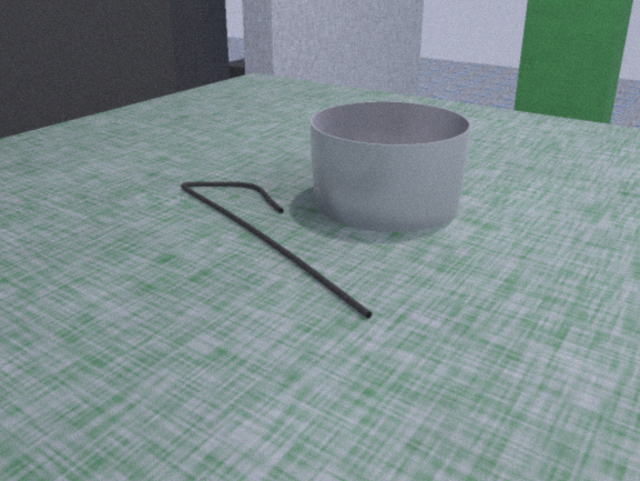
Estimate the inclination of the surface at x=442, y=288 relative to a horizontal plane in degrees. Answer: 0°
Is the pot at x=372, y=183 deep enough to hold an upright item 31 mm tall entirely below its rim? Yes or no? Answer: yes
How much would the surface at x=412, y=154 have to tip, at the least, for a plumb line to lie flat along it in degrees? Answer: 1°
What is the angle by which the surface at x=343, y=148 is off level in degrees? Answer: 90°
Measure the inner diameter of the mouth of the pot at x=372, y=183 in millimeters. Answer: 98 mm
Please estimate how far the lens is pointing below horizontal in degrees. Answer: 27°
